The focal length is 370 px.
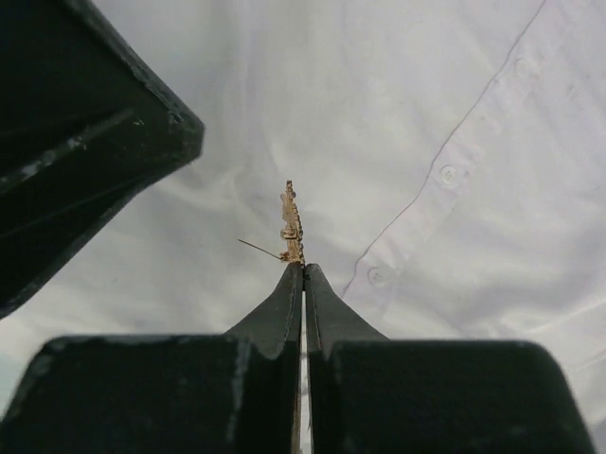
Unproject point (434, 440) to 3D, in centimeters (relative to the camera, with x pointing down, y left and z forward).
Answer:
(1.7, -1.0, 2.9)

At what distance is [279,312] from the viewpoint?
9.4 centimetres

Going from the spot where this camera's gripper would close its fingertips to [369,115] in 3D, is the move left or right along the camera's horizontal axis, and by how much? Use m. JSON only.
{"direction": "right", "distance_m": 0.036}

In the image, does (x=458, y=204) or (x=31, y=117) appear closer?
(x=31, y=117)

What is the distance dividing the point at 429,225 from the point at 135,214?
6.56 inches

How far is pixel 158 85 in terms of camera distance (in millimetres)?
90

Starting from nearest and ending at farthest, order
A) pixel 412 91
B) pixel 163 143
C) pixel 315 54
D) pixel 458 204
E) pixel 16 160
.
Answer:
pixel 16 160 < pixel 163 143 < pixel 315 54 < pixel 412 91 < pixel 458 204

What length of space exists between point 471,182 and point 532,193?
5.4 cm

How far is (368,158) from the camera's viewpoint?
0.209m

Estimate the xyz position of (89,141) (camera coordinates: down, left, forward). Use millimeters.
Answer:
(-19, 48, 81)

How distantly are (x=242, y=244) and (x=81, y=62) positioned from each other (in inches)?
5.07

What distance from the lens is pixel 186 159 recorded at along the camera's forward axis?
114 mm

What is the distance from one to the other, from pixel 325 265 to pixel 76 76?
6.17 inches

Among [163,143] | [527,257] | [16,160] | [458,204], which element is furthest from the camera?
[527,257]

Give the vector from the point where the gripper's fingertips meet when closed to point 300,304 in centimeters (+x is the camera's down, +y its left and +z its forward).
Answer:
(0.3, 0.1, -4.9)

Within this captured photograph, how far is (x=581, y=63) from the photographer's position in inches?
9.76

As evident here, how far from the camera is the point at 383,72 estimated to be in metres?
0.204

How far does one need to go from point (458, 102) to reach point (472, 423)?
229 mm

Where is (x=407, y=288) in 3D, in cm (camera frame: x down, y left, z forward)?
(3.7, -6.3, 23.1)

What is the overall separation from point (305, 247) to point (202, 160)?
7.1 centimetres

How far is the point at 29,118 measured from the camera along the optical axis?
0.069 meters

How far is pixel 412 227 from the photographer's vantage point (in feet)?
0.741

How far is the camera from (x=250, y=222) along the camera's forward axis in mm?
193

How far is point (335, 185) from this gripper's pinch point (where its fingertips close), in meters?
0.071

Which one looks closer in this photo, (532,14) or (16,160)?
(16,160)

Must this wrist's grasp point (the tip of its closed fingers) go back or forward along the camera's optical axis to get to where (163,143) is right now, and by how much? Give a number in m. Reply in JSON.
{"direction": "back", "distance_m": 0.048}
